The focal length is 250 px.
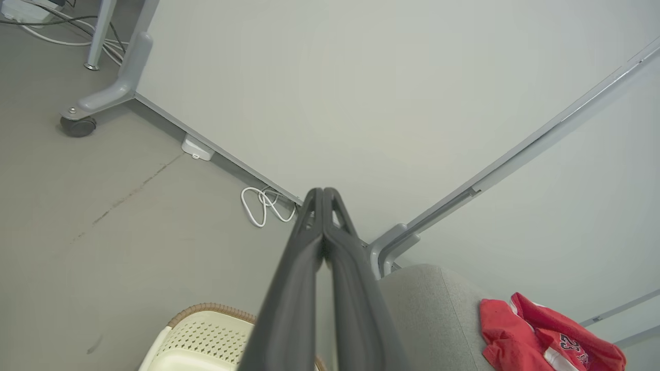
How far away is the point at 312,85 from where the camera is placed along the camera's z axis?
0.666 meters

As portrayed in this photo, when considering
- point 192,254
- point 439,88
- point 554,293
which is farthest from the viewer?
point 554,293

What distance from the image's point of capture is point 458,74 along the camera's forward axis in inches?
25.02

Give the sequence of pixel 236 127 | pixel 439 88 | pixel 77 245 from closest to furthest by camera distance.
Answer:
pixel 77 245 < pixel 439 88 < pixel 236 127

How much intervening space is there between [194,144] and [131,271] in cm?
41.7

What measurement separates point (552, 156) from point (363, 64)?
63.6 centimetres

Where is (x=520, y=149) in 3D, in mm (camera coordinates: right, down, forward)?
(564, -88, 741)

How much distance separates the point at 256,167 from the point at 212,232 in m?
0.246

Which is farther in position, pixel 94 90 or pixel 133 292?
pixel 94 90

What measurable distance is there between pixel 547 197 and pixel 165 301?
1.111 meters

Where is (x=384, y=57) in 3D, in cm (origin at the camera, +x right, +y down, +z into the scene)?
(13.2, -30.1, 62.3)

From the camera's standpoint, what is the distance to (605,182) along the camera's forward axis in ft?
2.536

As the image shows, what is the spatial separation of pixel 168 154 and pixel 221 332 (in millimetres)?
532

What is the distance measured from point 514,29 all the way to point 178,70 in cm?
84.7

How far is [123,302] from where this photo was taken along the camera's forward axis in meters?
0.438

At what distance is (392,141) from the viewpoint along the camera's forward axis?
2.444 ft

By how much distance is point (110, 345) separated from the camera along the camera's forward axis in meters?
0.386

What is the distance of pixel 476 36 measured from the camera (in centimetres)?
58.8

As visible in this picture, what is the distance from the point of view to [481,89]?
25.75 inches

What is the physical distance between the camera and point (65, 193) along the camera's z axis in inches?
19.03

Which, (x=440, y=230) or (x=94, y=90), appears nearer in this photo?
(x=94, y=90)

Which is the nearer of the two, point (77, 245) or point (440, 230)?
point (77, 245)

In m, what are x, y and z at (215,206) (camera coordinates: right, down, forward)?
(-0.330, 0.082, 0.715)
